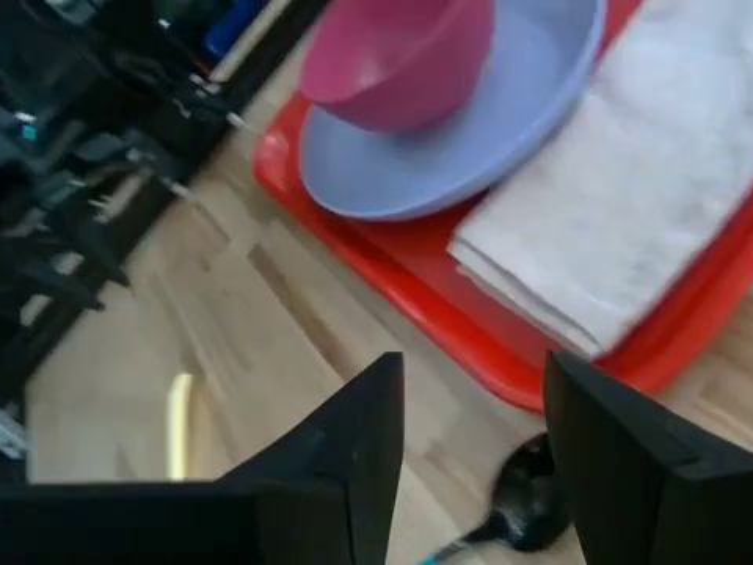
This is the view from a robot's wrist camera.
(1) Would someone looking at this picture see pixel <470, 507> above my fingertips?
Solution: no
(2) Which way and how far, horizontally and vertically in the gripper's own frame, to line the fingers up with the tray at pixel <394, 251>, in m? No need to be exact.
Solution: left: 0.03 m and down: 0.05 m
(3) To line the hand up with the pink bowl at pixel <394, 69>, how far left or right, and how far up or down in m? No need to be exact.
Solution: left: 0.03 m and up: 0.07 m
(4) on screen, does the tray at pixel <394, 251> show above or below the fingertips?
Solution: above
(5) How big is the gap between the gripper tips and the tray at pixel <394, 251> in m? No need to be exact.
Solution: 0.25 m
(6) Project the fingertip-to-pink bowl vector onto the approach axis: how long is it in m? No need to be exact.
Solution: 0.22 m
